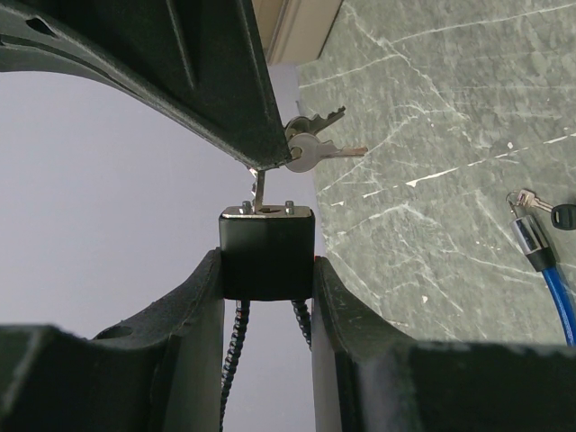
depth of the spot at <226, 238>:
13.5 centimetres
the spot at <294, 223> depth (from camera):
13.3 centimetres
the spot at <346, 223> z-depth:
75.9 centimetres
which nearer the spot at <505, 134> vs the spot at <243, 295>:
the spot at <243, 295>
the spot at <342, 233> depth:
77.5 centimetres
